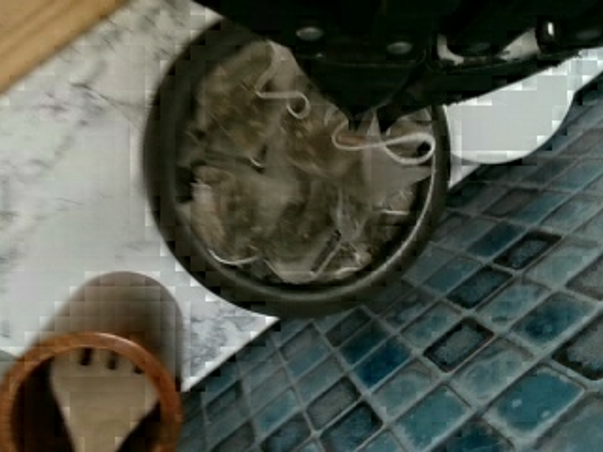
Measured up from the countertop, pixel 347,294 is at 14 centimetres.
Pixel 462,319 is 14 centimetres above the countertop.
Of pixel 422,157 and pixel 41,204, pixel 422,157 is higher.
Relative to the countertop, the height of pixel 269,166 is 14 centimetres.
